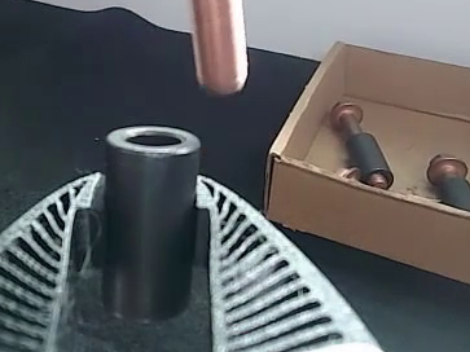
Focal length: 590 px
End to end, the dark sleeve spans about 4.1 centimetres.
The dark sleeve is roughly 1.9 centimetres across.
The distance from the camera to the box comes out to 26.5 centimetres.
